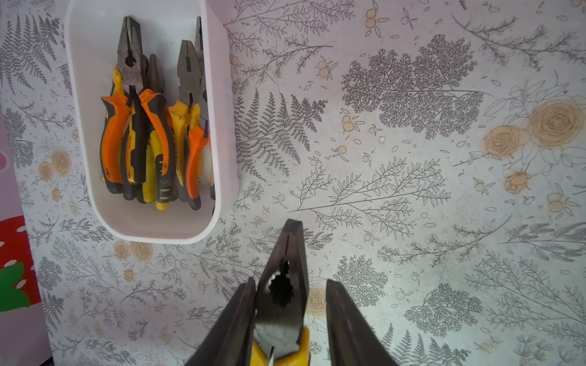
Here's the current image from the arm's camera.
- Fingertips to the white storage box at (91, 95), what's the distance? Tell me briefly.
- Estimated at 0.285 meters.
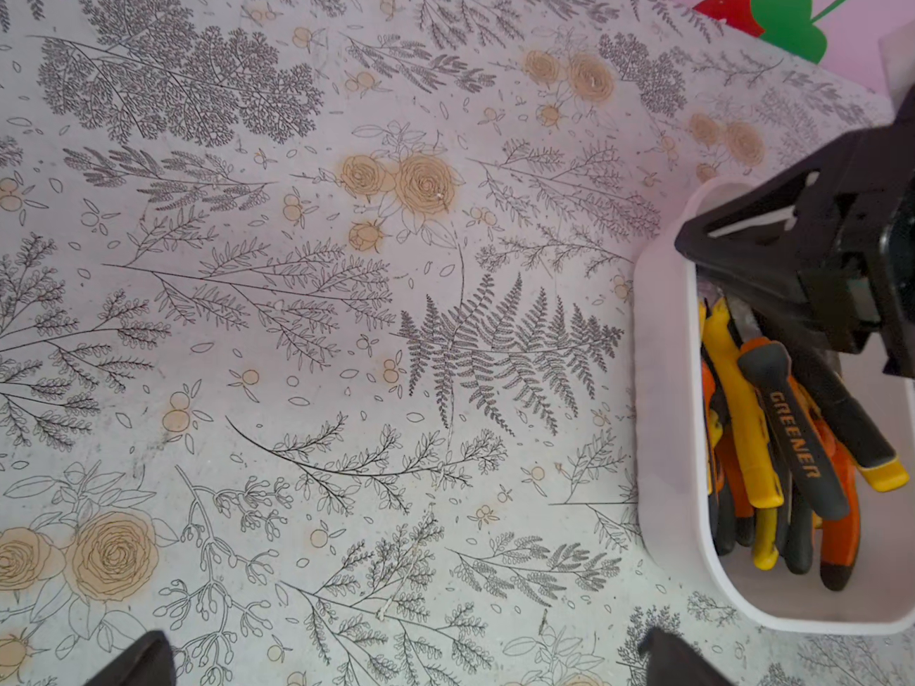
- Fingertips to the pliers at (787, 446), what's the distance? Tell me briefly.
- Estimated at 0.262 meters.
